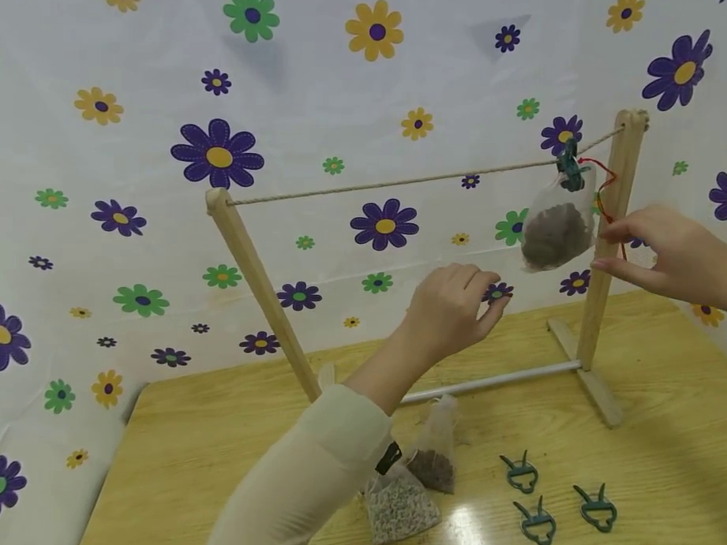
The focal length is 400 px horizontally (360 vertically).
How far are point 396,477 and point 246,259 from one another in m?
0.377

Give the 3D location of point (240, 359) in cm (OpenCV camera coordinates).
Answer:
(-22.4, 17.7, 76.8)

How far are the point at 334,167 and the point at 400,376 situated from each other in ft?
1.017

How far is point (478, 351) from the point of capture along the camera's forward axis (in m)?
0.696

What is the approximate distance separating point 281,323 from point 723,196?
61.3cm

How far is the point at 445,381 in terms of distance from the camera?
0.660m

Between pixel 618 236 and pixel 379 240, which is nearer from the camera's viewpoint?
pixel 618 236

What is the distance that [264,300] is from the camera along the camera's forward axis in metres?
0.414

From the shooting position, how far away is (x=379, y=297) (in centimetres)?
69.9

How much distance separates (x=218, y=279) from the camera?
24.82 inches

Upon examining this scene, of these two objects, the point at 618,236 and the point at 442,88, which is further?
the point at 442,88

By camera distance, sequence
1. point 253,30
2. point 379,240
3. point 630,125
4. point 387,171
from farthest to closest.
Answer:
point 379,240
point 387,171
point 253,30
point 630,125

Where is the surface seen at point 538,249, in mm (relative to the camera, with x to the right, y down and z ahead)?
(188, -28, 418)

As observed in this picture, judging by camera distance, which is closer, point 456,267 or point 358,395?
point 358,395

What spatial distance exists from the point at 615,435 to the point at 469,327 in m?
0.359

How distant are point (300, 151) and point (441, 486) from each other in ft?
1.675

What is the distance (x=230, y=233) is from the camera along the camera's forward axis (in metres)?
0.356

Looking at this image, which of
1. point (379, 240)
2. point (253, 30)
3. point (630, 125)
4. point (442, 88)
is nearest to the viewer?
point (630, 125)

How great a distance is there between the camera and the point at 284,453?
308 mm

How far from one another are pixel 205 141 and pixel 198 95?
0.053 meters

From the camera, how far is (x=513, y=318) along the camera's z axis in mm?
728

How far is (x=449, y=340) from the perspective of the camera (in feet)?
1.199

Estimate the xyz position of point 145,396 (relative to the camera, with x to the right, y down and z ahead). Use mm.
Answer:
(-386, 247, 767)
